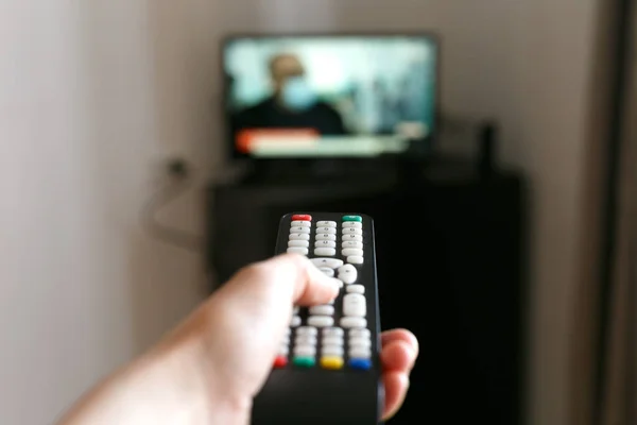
**What's the real length of the tv screen at column 329, row 95, longest dimension? Tell me briefly.**
I'd say 2.3 feet.

**What does the tv bezel at column 321, row 34 measure lengthwise? Tell me briefly.**
Maybe 2.4 feet.

